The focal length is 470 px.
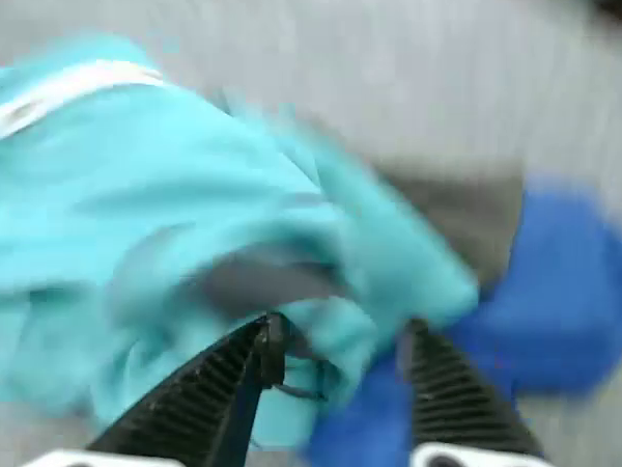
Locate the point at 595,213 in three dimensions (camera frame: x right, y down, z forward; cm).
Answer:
(14.0, -1.0, 23.6)

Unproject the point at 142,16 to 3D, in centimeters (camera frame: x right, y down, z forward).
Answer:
(-9.8, -12.6, 27.3)

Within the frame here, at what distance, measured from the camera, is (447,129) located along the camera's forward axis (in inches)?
10.46

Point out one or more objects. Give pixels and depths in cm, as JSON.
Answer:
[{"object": "teal shirt", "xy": [137, 193], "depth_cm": 21.3}, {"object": "blue shirt", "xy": [561, 307], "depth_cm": 22.5}]

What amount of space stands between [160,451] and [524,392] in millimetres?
208

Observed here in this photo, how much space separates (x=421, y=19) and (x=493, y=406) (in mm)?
252

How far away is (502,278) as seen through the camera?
8.80 inches

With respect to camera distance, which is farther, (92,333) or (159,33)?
(159,33)

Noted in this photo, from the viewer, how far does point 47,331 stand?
0.209 m

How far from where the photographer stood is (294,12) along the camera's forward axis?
282 mm

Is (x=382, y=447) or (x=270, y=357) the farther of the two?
(x=382, y=447)

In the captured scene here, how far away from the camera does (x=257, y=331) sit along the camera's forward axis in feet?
0.391

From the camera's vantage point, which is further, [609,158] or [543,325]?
[609,158]

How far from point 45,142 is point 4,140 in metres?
0.020

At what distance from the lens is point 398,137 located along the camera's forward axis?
0.864 ft

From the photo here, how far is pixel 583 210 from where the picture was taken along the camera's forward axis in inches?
9.26

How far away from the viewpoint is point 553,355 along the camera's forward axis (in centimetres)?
22.5

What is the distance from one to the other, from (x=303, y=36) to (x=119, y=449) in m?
0.250
